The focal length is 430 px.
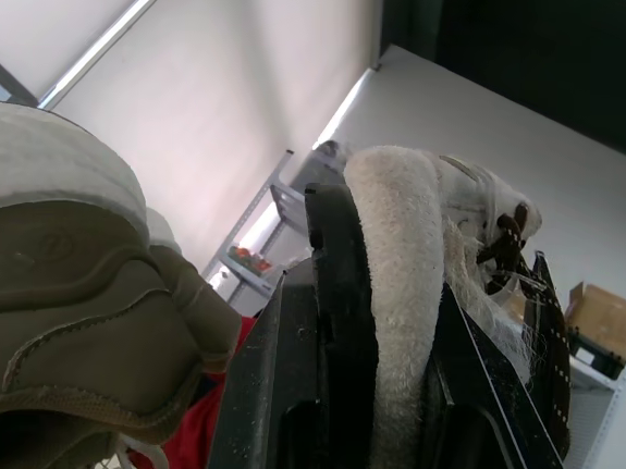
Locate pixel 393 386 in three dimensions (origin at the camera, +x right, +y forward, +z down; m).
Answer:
(0.012, 0.061, 0.022)

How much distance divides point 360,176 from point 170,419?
0.256 feet

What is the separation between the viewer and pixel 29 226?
110 millimetres

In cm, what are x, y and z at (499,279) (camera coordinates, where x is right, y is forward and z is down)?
(5.3, 12.2, 1.3)

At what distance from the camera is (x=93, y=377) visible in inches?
3.82

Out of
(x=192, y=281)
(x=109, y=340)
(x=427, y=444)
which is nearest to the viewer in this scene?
(x=427, y=444)

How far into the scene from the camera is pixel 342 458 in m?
0.064

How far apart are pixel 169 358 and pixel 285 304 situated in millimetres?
57

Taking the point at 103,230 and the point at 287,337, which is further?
the point at 103,230

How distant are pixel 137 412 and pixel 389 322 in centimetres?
7.0

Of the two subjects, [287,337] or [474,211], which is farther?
[474,211]

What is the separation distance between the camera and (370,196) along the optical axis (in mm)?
73

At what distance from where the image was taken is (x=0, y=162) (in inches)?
4.49

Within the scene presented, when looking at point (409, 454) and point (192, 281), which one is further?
point (192, 281)

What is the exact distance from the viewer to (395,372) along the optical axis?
61 mm

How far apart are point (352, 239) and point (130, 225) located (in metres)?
0.097

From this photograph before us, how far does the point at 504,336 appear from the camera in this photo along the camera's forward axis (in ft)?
0.368

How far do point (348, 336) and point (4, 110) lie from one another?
12.4 cm

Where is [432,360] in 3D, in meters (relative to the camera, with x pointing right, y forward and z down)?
(0.017, 0.061, 0.018)

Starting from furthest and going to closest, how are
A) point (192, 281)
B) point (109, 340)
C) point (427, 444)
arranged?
1. point (192, 281)
2. point (109, 340)
3. point (427, 444)

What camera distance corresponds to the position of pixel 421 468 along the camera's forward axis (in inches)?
2.45

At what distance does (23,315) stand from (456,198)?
10.6cm

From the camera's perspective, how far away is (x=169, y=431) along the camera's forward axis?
0.108m
